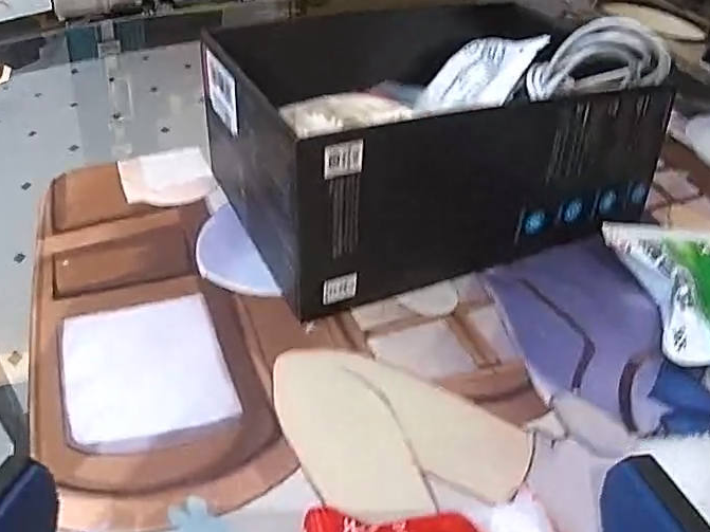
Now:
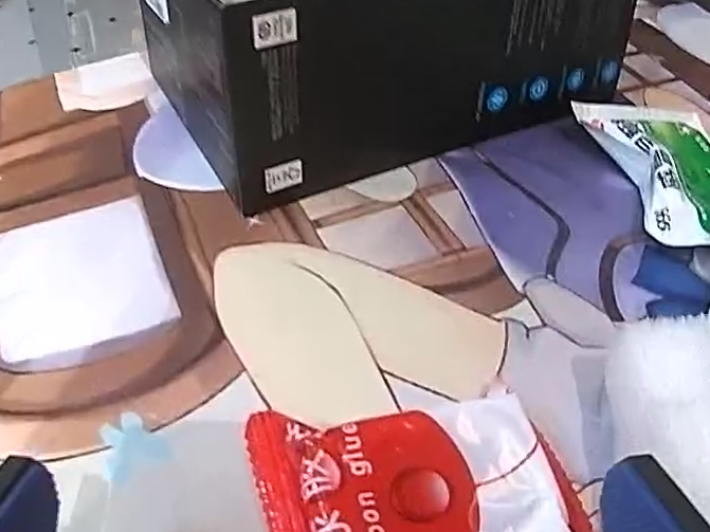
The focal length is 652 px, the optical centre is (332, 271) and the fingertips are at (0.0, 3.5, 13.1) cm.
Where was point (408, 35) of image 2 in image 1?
[459, 164]
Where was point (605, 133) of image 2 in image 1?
[632, 255]
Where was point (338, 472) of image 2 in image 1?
out of view
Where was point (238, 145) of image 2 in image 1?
[301, 259]
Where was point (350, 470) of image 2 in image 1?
out of view
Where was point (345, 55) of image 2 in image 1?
[402, 182]
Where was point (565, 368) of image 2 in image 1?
[584, 476]
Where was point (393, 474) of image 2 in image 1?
out of view
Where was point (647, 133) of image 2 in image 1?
[669, 255]
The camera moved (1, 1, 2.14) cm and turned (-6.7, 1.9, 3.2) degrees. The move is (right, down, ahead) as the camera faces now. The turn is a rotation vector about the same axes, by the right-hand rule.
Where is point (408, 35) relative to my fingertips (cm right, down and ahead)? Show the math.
Match in image 1: (459, 164)
Lens distortion: too large to triangulate
Estimated depth ~ 19.3 cm
Right of the camera ~ 2.4 cm
Down from the camera ~ -7.4 cm
Offset = (right, down, depth) - fingertips = (2.4, -7.4, 19.3) - (0.0, 3.5, 13.1) = (2.4, -10.9, 6.2) cm
Between the fingers? no
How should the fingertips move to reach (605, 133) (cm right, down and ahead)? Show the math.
Match in image 1: (632, 255)
Lens distortion: too large to triangulate
Estimated depth ~ 22.5 cm
Right of the camera ~ 10.2 cm
Down from the camera ~ -5.2 cm
Offset = (right, down, depth) - fingertips = (10.2, -5.2, 22.5) - (0.0, 3.5, 13.1) = (10.2, -8.7, 9.4) cm
Between the fingers? no
